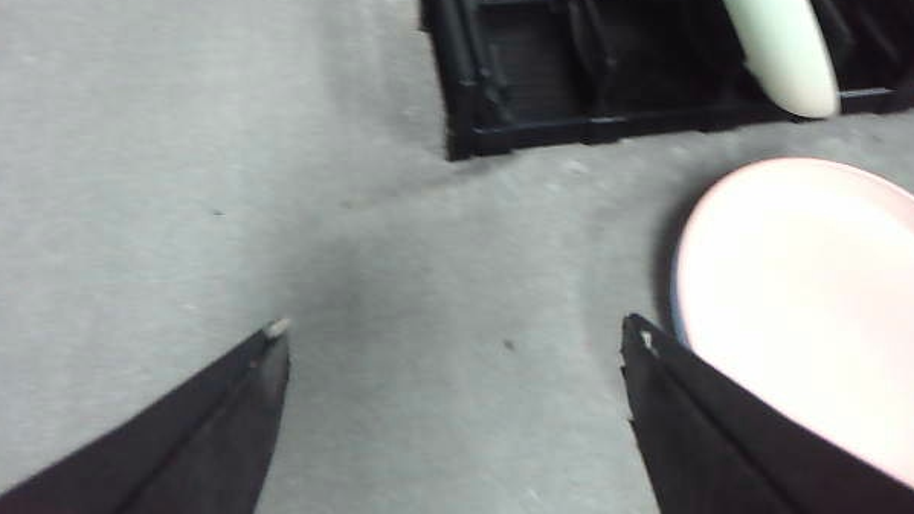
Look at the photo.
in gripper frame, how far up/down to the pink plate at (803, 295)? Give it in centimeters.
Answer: 13.7 cm down
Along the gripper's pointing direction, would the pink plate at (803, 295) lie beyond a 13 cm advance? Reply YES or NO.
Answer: YES
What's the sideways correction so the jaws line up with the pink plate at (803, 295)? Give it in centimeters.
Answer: 19.9 cm to the right
